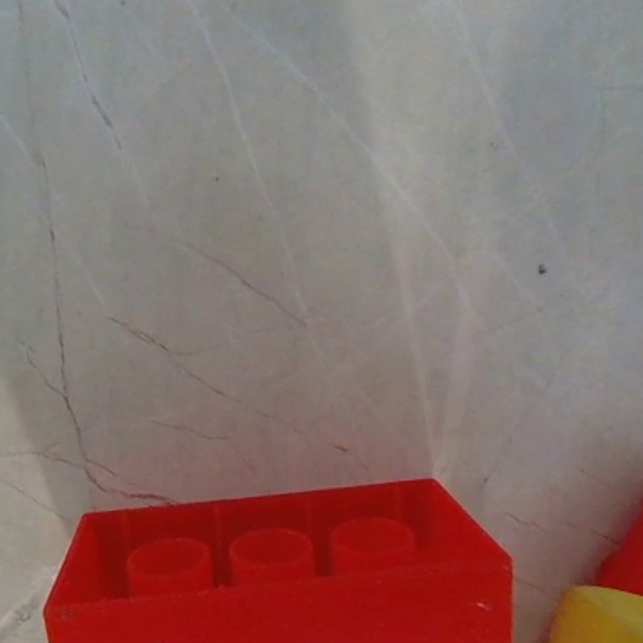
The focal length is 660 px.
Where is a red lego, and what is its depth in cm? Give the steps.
Position in the image: (278, 608)
Opposite edges: (47, 633), (513, 583)
Span in pixels = √((513 - 47)² + (633 - 583)²) = 469 px
Real span ≈ 6.3 cm
Depth = focal length · real span / span in pixels = 660 · 6.3 / 469 = 8.9 cm
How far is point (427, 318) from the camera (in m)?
0.113
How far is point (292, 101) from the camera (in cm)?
10.4
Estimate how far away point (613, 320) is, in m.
0.115
